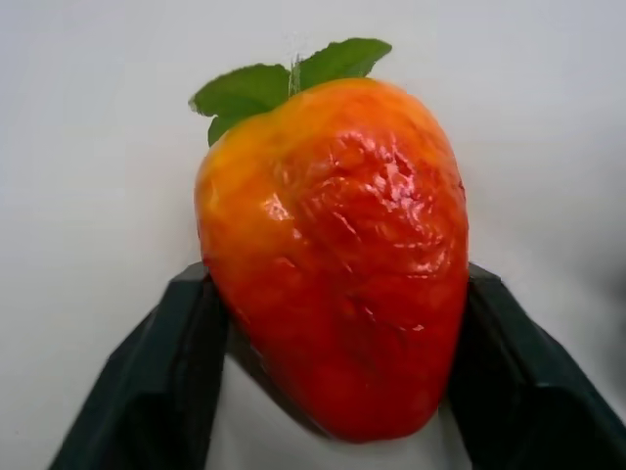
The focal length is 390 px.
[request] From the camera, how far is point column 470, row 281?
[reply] 7.5 centimetres.
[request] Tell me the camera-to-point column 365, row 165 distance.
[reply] 6.5 centimetres.
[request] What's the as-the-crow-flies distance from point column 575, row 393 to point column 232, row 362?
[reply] 6.6 centimetres.
